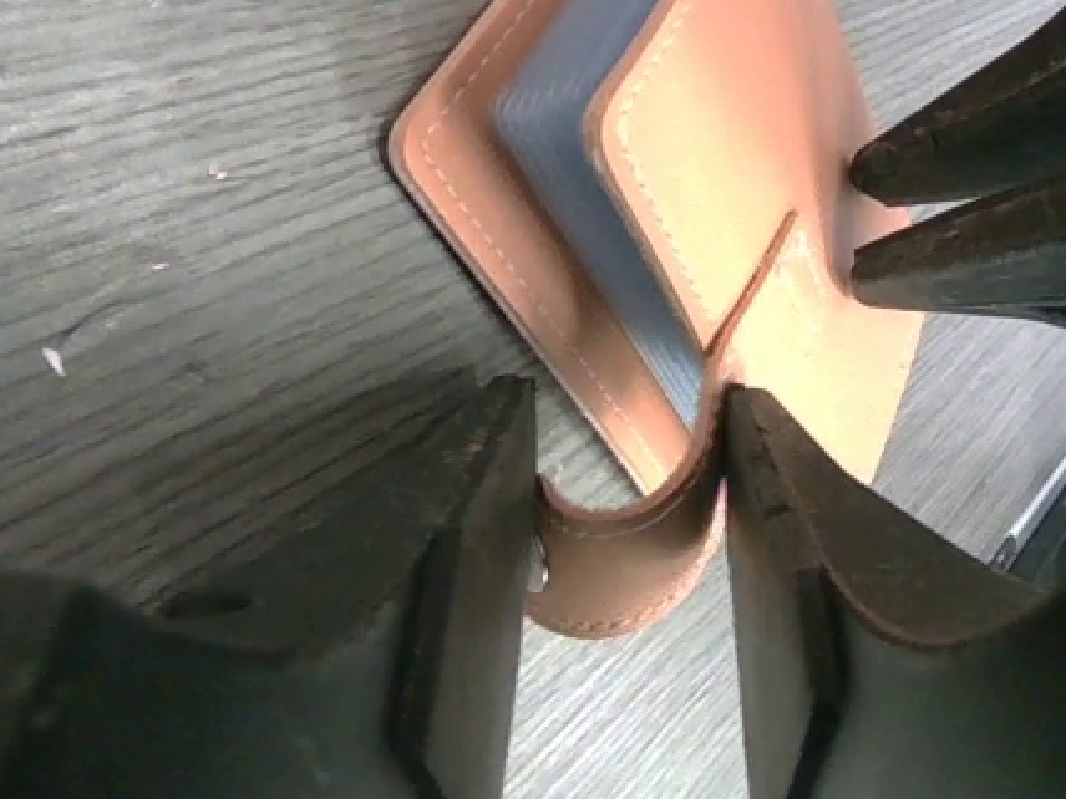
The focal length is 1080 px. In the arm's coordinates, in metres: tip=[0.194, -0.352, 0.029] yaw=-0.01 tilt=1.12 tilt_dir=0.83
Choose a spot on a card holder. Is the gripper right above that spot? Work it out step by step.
Card holder: pixel (631, 130)
Where the gripper would land: (537, 393)
Offset right in the image: about -0.016 m (measured parallel to the ground, though from here the point appears right of the landing spot)
Offset up in the image: about 0.038 m
Image right, in the arm's axes = (cos(yaw), sin(yaw)) = (cos(-0.01), sin(-0.01)) = (1.000, -0.010)
Image up, in the arm's axes = (-sin(yaw), cos(yaw)) = (0.010, 1.000)
Move = offset right * image right + offset up * image up = -0.016 * (1.000, -0.010) + 0.038 * (0.010, 1.000) = (-0.016, 0.038) m
Target = tip + move = (0.194, -0.352) + (-0.016, 0.038) = (0.178, -0.314) m
Length of the move = sqrt((-0.016)^2 + 0.038^2) = 0.041 m
Lined up (within 0.02 m)? 0.041 >= 0.02, so no
